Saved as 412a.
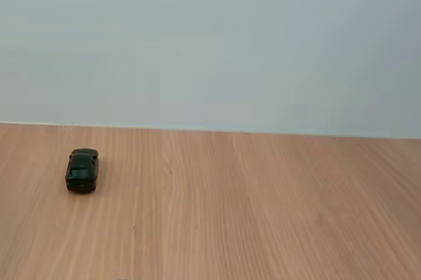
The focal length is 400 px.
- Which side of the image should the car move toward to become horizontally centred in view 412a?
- Right
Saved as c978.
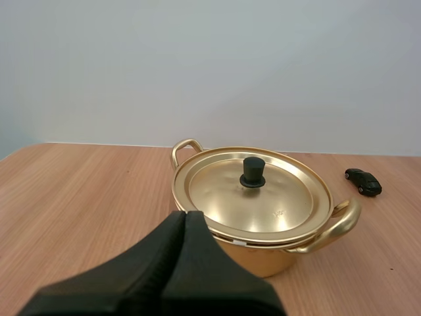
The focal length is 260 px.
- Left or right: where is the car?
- Right
